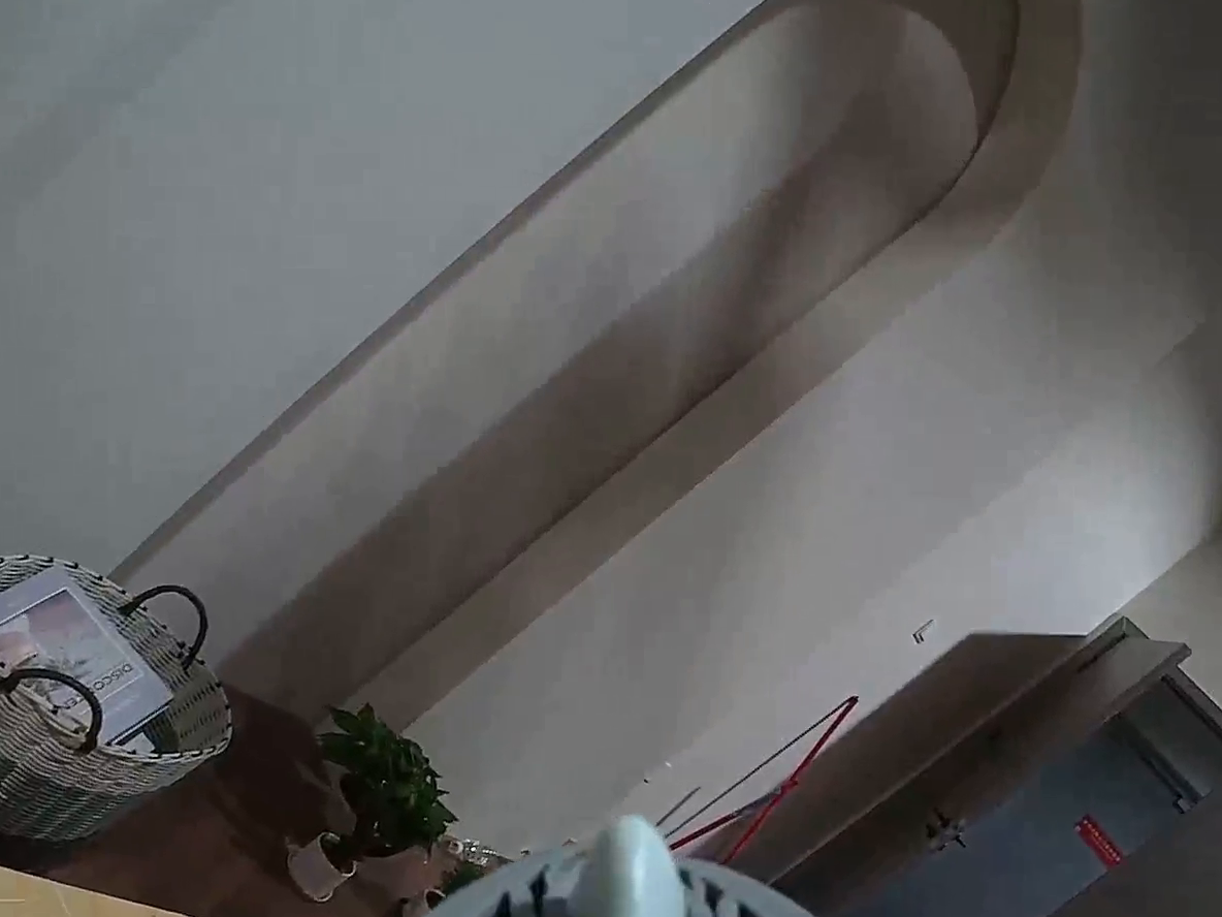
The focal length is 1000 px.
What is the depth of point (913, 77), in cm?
192.8
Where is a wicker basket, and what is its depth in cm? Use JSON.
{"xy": [13, 770], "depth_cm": 116.1}
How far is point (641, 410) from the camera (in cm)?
218.4
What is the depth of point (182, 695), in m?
1.398
